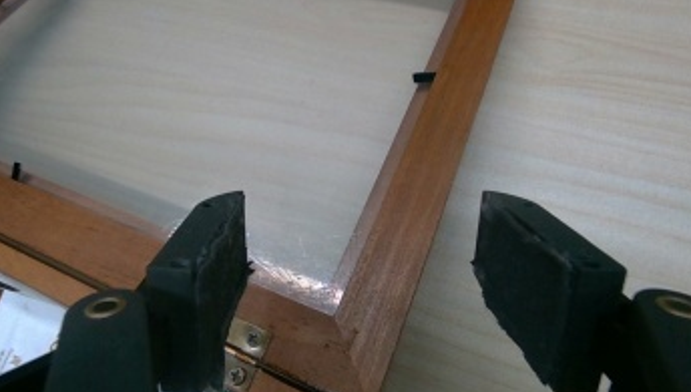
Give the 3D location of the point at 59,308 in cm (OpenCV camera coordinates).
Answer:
(-8.5, 3.3, 12.5)

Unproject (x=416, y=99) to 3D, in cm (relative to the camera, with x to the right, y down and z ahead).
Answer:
(2.5, -3.4, 15.5)

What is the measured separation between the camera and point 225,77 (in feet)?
0.687

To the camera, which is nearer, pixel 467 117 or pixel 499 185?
pixel 467 117

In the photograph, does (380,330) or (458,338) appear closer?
(380,330)

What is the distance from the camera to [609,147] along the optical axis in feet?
0.560

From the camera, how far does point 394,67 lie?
0.648 ft

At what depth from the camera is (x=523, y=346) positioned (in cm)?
8.2

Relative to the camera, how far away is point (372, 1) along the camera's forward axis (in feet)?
0.699

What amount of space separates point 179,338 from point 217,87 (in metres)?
0.162

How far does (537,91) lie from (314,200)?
0.102 metres

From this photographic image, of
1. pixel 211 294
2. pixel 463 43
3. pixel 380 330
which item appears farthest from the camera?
pixel 463 43

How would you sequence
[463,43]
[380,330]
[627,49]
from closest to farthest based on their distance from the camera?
[380,330]
[463,43]
[627,49]

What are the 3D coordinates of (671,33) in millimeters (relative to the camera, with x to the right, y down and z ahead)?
(134, -67, 184)

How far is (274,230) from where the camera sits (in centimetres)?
17.7

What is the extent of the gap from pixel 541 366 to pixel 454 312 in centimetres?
8.1

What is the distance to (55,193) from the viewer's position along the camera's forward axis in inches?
5.77

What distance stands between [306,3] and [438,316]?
16.2 cm

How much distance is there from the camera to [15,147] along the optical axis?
0.213m

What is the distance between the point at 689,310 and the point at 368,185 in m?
0.121

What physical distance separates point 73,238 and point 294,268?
0.077 m

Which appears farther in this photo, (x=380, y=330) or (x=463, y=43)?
(x=463, y=43)

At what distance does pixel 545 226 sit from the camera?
0.082 meters
